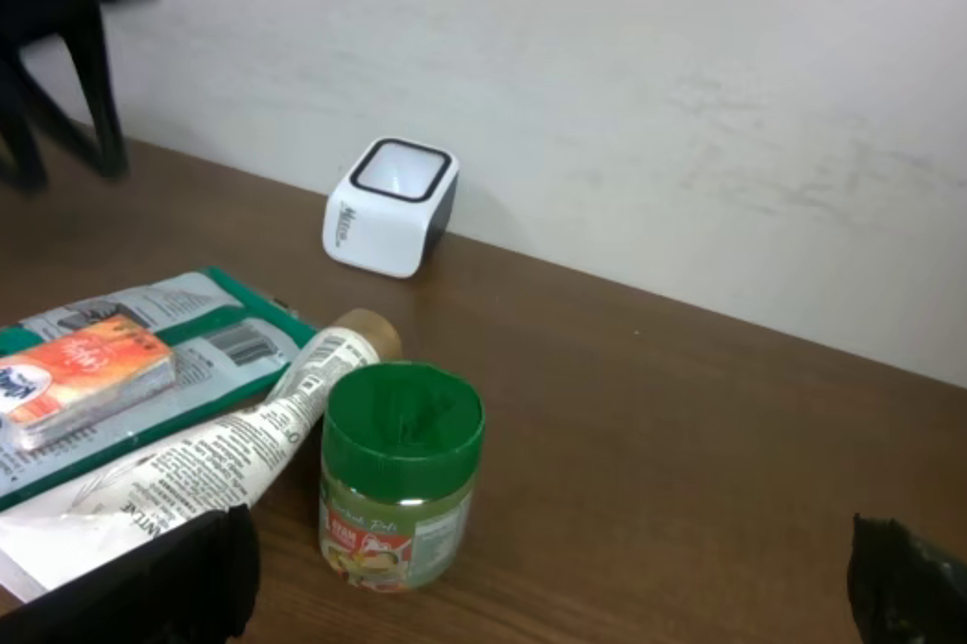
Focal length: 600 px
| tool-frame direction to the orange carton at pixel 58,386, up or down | down |
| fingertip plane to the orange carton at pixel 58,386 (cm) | 17 |
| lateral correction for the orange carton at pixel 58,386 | left |
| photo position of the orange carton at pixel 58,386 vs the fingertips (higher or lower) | higher |
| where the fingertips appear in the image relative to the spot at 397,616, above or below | above |
